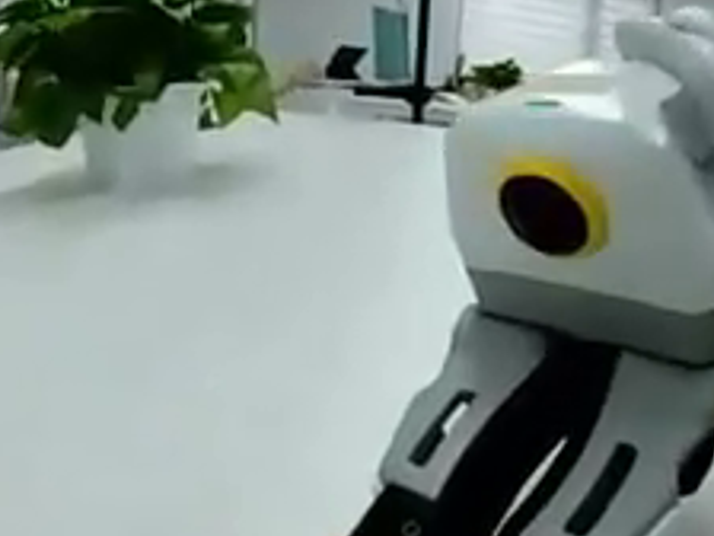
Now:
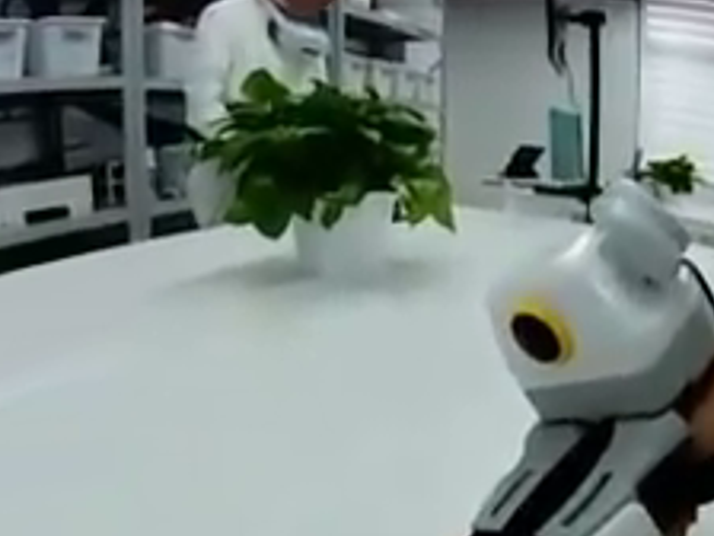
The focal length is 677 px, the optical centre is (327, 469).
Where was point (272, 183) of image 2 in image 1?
[56, 81]
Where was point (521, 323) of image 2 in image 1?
[519, 191]
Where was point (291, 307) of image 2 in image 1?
[86, 225]
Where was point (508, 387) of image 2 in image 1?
[364, 306]
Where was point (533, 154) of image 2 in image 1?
[355, 55]
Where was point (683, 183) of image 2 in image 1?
[509, 87]
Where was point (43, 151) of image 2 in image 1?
out of view
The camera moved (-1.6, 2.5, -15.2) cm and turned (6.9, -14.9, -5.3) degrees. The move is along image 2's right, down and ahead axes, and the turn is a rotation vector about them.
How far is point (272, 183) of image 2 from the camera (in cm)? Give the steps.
In image 1: (56, 81)
Lens distortion: too large to triangulate
Depth ≈ 85.6 cm
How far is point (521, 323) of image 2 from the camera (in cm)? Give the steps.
In image 1: (519, 191)
Lens distortion: too large to triangulate
Depth ≈ 24.0 cm
